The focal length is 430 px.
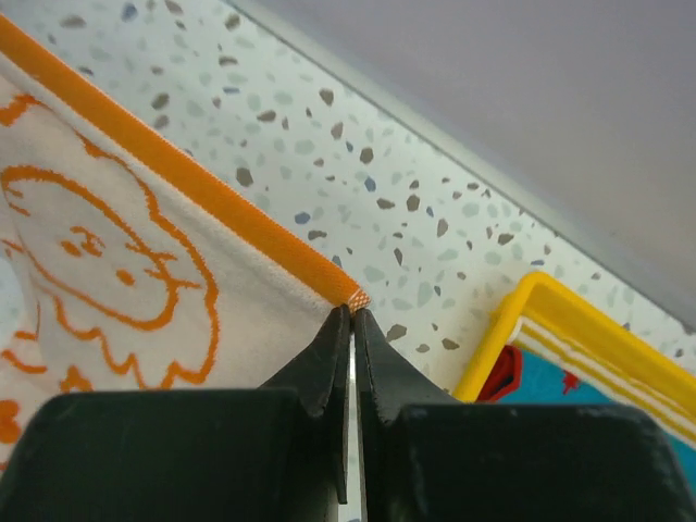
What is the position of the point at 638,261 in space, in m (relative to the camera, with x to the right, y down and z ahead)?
(0.340, -0.007, 0.510)

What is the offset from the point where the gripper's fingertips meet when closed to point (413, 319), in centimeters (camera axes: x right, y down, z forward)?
(6.0, 3.5, 28.9)

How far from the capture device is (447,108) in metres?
0.47

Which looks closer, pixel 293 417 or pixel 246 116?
pixel 293 417

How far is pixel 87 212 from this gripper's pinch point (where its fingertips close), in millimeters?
142

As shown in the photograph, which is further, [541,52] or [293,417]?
[541,52]

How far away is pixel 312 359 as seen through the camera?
0.316ft

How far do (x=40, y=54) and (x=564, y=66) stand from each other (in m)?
0.36

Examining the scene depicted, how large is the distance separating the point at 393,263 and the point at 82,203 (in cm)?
29.8

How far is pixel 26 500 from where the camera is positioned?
29 millimetres

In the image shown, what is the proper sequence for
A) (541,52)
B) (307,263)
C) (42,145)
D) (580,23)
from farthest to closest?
(541,52) → (580,23) → (42,145) → (307,263)

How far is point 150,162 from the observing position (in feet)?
0.52

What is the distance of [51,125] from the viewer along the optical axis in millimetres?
181

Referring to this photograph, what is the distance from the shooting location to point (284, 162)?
438 mm

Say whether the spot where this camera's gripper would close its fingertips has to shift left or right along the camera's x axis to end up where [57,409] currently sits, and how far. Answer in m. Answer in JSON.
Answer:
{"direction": "left", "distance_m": 0.022}

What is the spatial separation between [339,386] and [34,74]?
0.592 feet

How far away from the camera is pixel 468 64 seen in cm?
40.0

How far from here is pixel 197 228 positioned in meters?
0.16

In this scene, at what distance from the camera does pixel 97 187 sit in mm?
187

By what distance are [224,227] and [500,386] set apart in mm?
325

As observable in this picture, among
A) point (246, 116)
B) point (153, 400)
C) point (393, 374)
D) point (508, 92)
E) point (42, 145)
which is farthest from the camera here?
point (246, 116)

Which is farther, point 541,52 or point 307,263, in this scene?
point 541,52

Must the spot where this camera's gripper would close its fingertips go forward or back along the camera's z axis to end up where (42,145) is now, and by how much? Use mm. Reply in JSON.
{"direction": "forward", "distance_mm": 37}

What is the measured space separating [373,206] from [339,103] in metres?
0.12

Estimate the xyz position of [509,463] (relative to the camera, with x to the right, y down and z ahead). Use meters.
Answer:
(0.011, 0.014, 0.030)

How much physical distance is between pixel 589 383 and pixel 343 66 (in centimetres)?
42.6

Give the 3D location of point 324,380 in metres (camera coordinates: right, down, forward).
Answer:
(-0.006, 0.022, 0.084)
